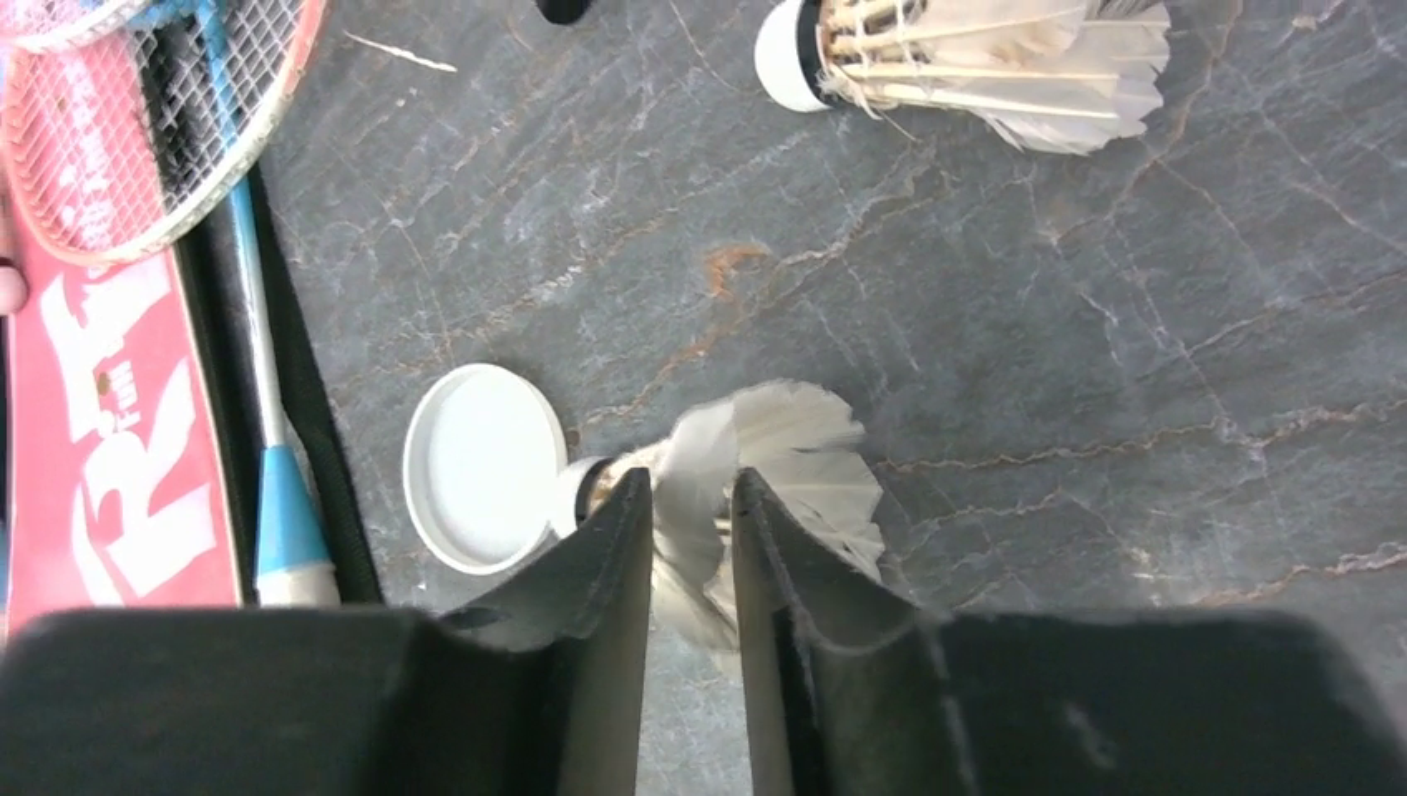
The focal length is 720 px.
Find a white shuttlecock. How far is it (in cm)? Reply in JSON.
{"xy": [1047, 65], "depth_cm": 12.3}
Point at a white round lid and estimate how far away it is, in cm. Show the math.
Position in the image: (485, 443)
Edge pixels: (454, 567), (507, 370)
Span in pixels = sqrt((507 - 454)^2 + (567 - 370)^2) = 204 px
Real span ≈ 6.6 cm
Depth = focal length * real span / span in pixels = 720 * 6.6 / 204 = 23.3 cm
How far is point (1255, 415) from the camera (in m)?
0.141
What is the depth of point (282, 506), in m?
0.261
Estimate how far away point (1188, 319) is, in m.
0.147
